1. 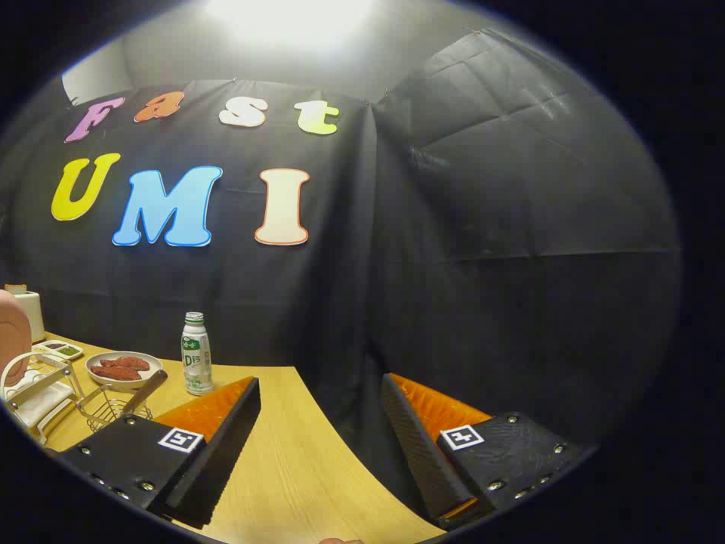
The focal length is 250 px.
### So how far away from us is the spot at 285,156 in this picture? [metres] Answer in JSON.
{"result_m": 0.741}

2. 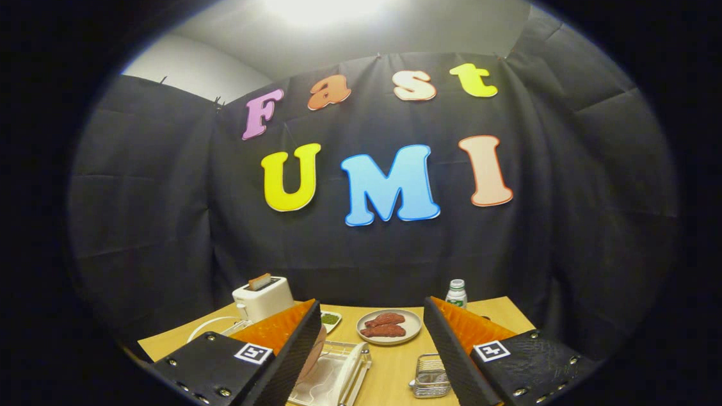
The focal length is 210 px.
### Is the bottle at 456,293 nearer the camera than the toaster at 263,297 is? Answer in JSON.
{"result": true}

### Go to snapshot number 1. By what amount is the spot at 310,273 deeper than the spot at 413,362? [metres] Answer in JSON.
{"result_m": 0.108}

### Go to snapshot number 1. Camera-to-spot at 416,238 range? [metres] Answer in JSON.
{"result_m": 0.671}

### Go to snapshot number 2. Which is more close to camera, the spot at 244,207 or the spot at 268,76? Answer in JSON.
{"result": "spot at 244,207"}

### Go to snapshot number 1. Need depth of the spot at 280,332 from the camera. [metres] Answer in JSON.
{"result_m": 0.671}

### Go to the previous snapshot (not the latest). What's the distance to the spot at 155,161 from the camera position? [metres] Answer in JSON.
{"result_m": 0.525}

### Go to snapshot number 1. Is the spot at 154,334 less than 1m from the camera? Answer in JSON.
{"result": true}

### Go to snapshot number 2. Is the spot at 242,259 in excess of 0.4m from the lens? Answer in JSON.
{"result": true}

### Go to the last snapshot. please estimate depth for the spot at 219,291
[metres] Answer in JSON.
{"result_m": 0.962}

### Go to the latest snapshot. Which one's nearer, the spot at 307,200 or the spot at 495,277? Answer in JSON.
{"result": "spot at 495,277"}

